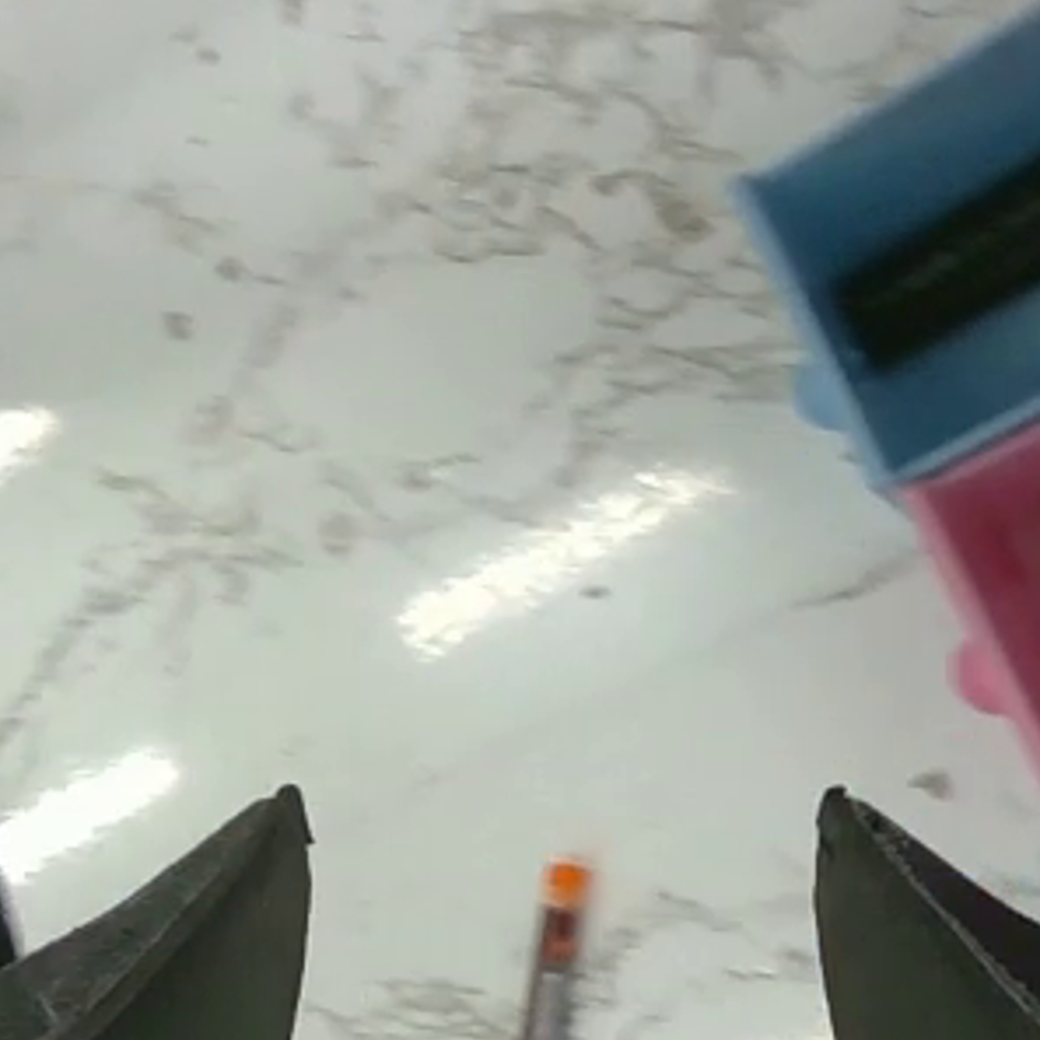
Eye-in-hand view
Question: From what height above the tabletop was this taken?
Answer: ~34.7 centimetres

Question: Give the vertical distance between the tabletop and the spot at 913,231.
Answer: ~1.5 centimetres

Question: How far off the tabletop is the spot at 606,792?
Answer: ~0.0 centimetres

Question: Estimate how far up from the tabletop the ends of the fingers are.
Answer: ~21.0 centimetres

